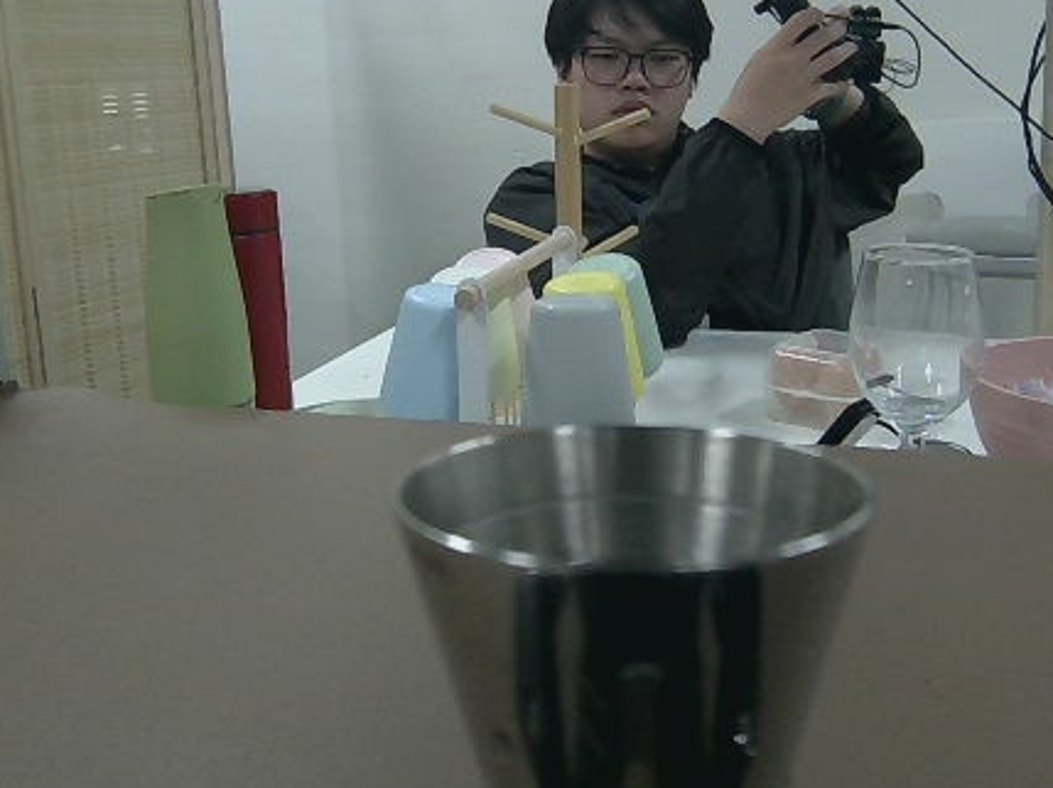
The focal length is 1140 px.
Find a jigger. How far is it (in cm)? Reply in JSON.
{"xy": [634, 585], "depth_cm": 9.5}
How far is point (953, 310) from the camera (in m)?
0.652
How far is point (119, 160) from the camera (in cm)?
172.6
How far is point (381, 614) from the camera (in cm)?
44.5
